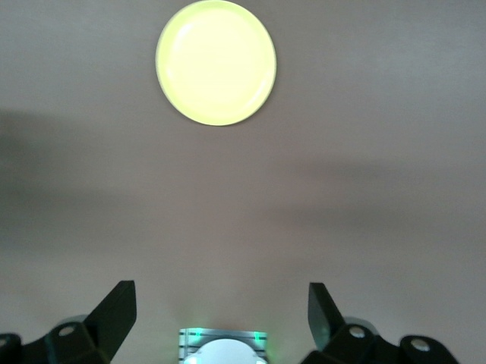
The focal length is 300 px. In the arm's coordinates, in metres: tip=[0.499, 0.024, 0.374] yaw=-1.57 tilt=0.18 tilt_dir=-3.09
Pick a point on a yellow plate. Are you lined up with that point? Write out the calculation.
Yellow plate: pixel (216, 60)
Going straight down, the gripper lands at: (234, 154)
Gap right in the picture: about -0.026 m
Gap up in the picture: about 0.155 m
Picture right, in the arm's axes = (cos(yaw), sin(yaw)) = (cos(-1.57), sin(-1.57)) = (0.001, -1.000)
Picture up, in the arm's axes = (-sin(yaw), cos(yaw)) = (1.000, 0.001)
Move = gap right * picture right + gap up * picture up = -0.026 * (0.001, -1.000) + 0.155 * (1.000, 0.001) = (0.155, 0.026) m
New position = tip + move = (0.499, 0.024) + (0.155, 0.026) = (0.654, 0.050) m
Length of the move = sqrt(0.155^2 + 0.026^2) = 0.157 m
Lined up (within 0.02 m)? 0.157 >= 0.02, so no
